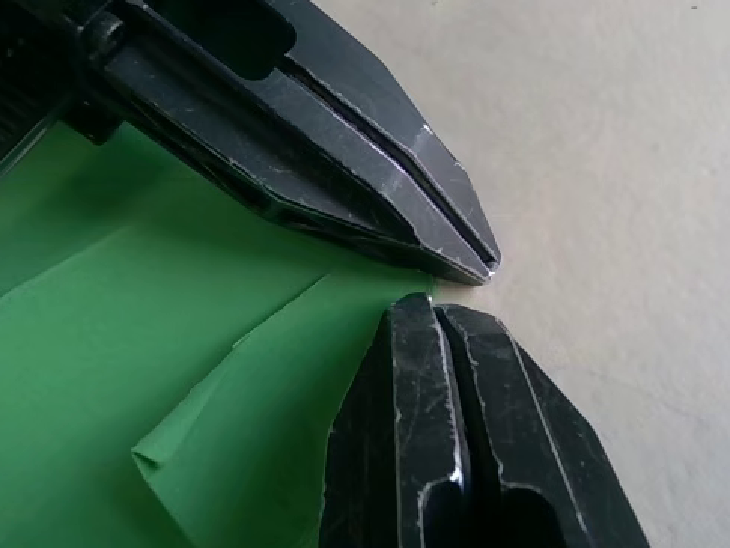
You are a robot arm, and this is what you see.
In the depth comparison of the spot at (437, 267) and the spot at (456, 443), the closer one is the spot at (456, 443).
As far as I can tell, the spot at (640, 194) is 11.8 cm from the camera.
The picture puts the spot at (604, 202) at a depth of 11.7 cm.
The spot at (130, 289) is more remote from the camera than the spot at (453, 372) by 3.4 cm.
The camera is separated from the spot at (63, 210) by 11.3 cm.
